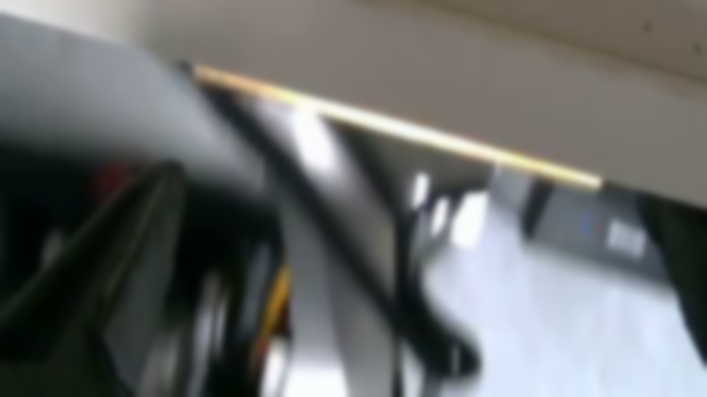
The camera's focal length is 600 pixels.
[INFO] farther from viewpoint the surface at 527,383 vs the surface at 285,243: The surface at 527,383.
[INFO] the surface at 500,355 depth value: 765 millimetres.
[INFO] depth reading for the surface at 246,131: 426 millimetres.
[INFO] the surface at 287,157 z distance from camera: 430 millimetres.
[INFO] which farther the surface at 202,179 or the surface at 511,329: The surface at 511,329.
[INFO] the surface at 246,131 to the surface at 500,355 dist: 496 millimetres.
